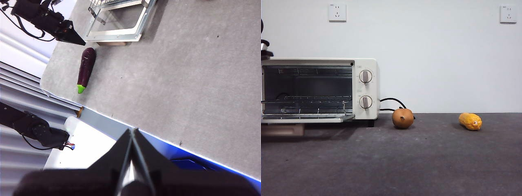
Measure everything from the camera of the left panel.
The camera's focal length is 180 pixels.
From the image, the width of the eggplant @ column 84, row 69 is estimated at 4.3 cm.
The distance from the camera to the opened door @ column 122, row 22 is 65.1 cm.
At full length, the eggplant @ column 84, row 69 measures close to 16.2 cm.
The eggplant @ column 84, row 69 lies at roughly 64.0 cm from the camera.
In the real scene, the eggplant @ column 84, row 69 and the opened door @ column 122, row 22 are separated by 21.4 cm, point to point.
